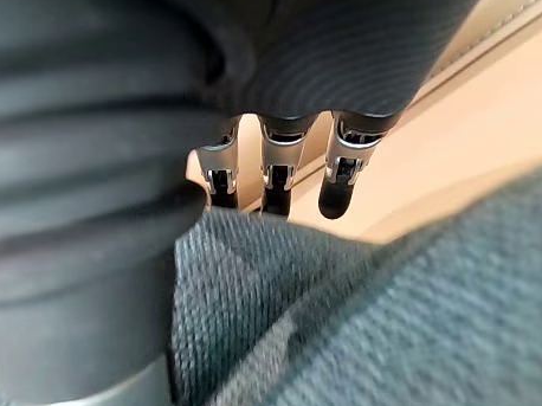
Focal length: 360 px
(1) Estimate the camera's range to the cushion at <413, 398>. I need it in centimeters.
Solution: 5.9 centimeters.
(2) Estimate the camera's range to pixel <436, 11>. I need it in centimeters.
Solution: 6.8 centimeters.
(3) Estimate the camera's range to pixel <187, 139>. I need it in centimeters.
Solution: 5.2 centimeters.
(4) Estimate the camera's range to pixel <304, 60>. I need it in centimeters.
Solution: 7.3 centimeters.
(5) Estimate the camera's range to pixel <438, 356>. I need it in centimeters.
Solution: 6.3 centimeters.
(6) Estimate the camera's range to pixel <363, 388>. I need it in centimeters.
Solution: 6.4 centimeters.
